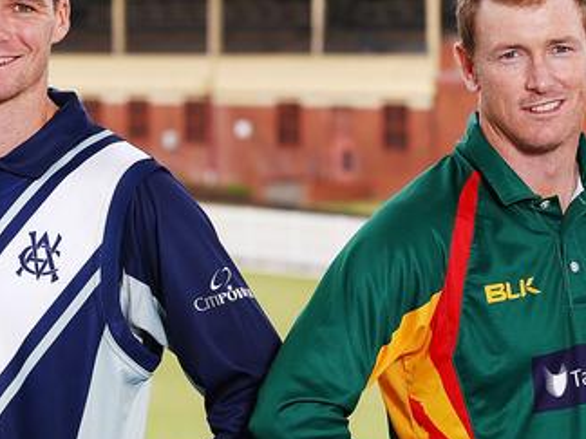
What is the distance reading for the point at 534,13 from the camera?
304 centimetres

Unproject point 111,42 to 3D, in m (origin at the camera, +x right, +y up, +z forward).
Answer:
(-4.75, 4.63, 41.46)

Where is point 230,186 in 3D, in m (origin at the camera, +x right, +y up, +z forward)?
(-1.38, 0.72, 35.22)

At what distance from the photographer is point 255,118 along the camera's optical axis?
3504cm

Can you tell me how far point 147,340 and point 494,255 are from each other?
0.69 metres

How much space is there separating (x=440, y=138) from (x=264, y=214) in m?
10.9

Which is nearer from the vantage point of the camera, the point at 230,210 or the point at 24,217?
the point at 24,217

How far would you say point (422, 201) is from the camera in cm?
307

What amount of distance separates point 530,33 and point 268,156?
32.0 metres

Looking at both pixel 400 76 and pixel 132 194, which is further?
pixel 400 76

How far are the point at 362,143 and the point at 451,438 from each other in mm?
31007

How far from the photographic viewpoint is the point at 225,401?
3077 millimetres

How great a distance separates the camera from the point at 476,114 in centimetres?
323

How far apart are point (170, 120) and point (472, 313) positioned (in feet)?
110

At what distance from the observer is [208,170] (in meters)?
35.7

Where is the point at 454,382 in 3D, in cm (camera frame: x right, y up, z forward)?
(31, -31, 307)

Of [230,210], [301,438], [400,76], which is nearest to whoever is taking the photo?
[301,438]

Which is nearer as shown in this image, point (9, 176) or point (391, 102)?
point (9, 176)

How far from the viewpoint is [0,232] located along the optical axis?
3.09 meters

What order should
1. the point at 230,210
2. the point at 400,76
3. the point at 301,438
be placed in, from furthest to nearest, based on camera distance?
the point at 400,76 → the point at 230,210 → the point at 301,438

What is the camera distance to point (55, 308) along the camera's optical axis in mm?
3023

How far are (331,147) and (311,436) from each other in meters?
31.4

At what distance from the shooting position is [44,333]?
301 centimetres
